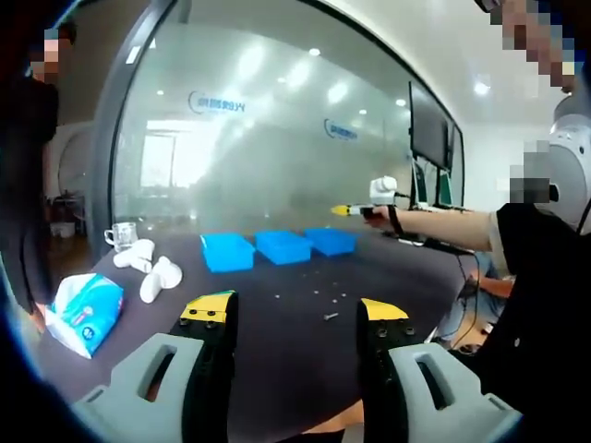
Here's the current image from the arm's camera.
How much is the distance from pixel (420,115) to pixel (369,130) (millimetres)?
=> 378
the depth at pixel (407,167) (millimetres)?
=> 1377
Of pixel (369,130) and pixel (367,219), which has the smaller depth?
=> pixel (367,219)
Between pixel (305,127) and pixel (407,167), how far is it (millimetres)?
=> 989
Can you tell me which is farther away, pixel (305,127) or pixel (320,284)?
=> pixel (305,127)
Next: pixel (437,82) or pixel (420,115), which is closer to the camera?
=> pixel (420,115)
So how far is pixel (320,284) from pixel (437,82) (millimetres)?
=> 2553
